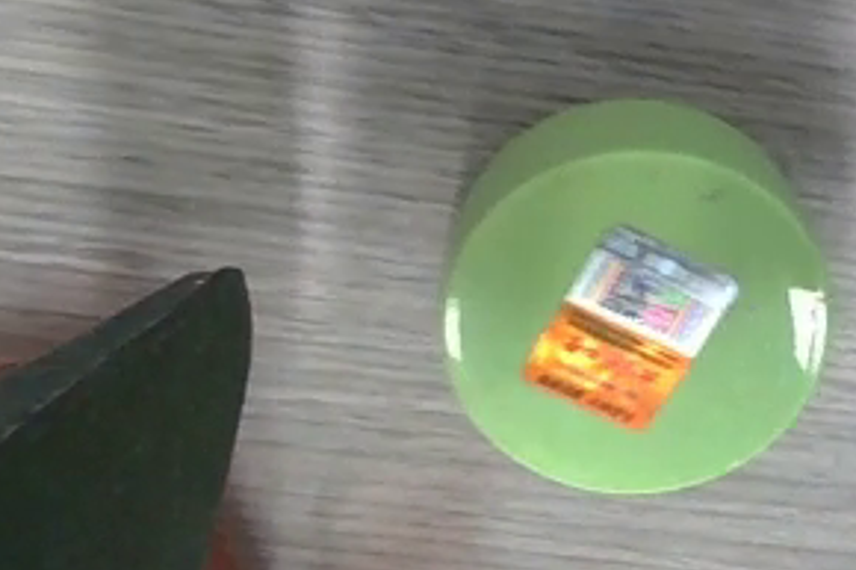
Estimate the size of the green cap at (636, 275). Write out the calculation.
Physical size ≈ 5.2 cm
Opposite edges: (636, 101), (636, 491)
Size in the image = 491 − 101 = 390 px
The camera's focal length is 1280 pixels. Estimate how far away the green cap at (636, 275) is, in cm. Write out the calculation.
Depth = focal length × physical size ÷ size in the image = 1280 × 5.2 ÷ 390 = 17.1 cm
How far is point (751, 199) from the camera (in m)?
0.15
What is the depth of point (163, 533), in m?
0.13
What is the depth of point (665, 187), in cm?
15.3
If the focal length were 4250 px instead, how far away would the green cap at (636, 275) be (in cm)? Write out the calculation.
Depth = focal length × physical size ÷ size in the image = 4250 × 5.2 ÷ 390 = 56.7 cm
